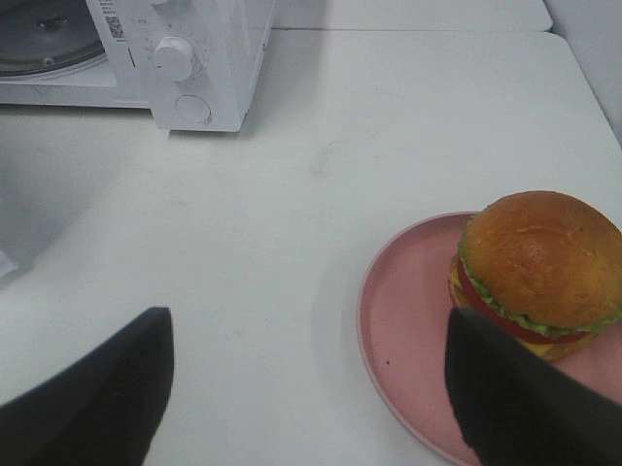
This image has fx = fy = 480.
[request] How far off is point column 21, row 292 from point column 15, row 292? (Unit: inches)
[reply] 0.2 inches
[request] please estimate depth for point column 15, row 292
(Unit: inches)
[reply] 16.4 inches
[request] How far does the camera sit from point column 292, row 38? (Unit: inches)
[reply] 26.9 inches
[request] In terms of distance from the camera, does point column 264, row 354 exceed the burger located at column 537, row 274?
[reply] yep
[request] Give me the depth of point column 94, row 378. (Unit: inches)
[reply] 3.2 inches
[request] Where along the depth axis is point column 160, row 289, counting from the camera? (Unit: inches)
[reply] 16.4 inches
[request] Point column 21, row 292: less than 30 inches from camera?
[reply] yep
[request] distance from camera to point column 264, row 193? (Unit: inches)
[reply] 19.2 inches
